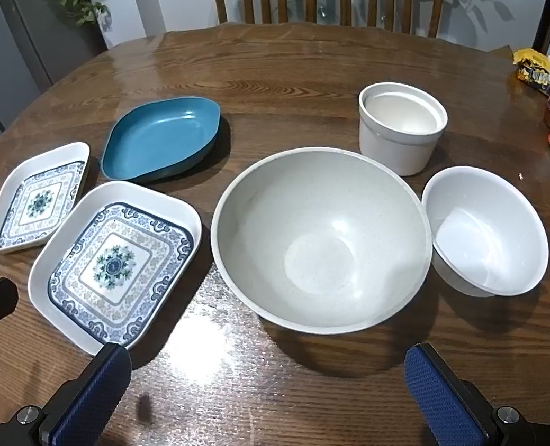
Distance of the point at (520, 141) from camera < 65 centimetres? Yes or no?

Yes.

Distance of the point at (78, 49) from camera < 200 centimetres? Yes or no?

Yes.

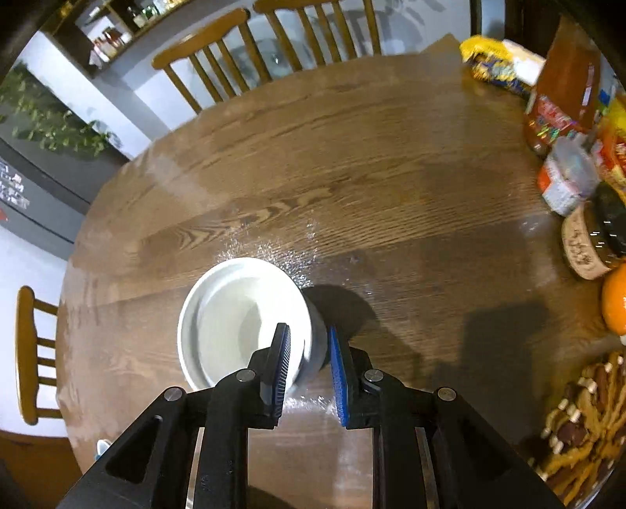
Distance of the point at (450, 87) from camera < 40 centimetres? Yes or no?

Yes.

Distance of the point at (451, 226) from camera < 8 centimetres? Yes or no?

No.

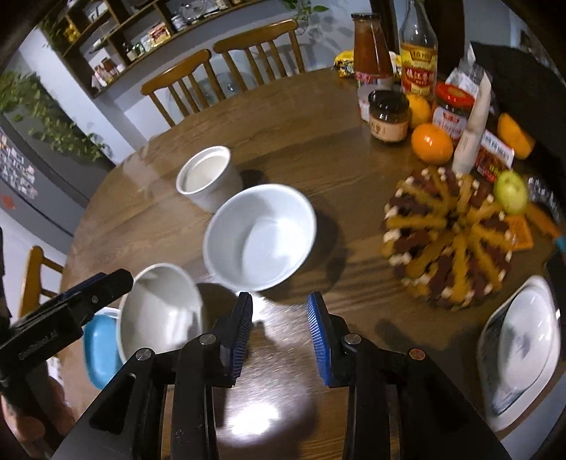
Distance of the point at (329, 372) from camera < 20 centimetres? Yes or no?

Yes.

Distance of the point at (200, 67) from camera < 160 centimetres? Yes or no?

Yes.

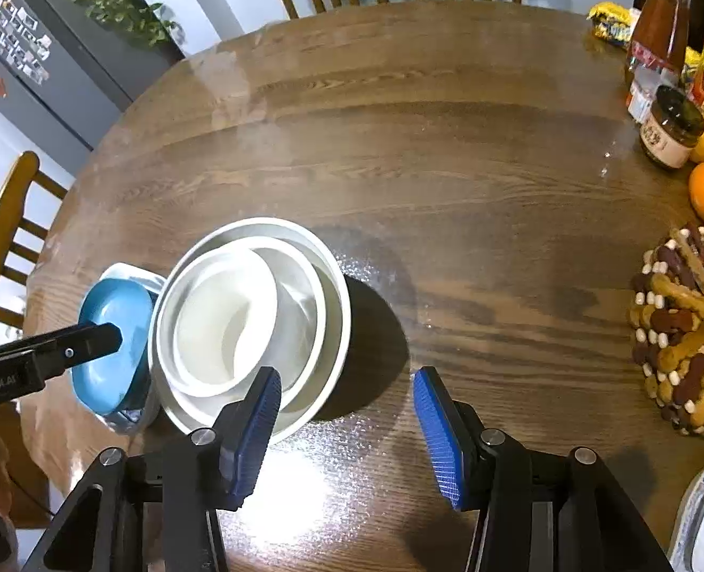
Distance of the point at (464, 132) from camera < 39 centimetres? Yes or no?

Yes.

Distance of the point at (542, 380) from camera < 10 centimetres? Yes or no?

No.

